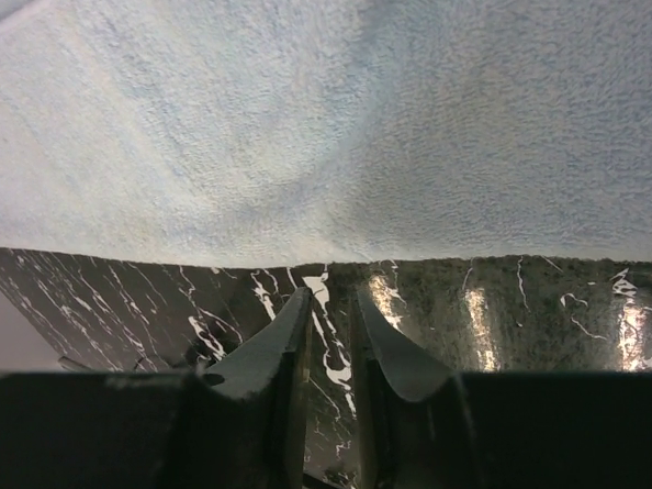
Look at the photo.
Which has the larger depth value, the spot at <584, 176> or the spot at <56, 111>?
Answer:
the spot at <56, 111>
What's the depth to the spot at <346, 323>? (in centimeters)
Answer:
23.0 cm
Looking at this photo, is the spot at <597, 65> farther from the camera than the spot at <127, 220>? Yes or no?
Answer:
no
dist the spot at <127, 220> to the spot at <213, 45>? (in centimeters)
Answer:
15.2 cm
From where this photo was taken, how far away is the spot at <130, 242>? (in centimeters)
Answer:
27.8 cm
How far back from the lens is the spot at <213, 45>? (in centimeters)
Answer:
15.3 cm
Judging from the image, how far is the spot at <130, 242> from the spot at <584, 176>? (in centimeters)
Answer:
25.5 cm
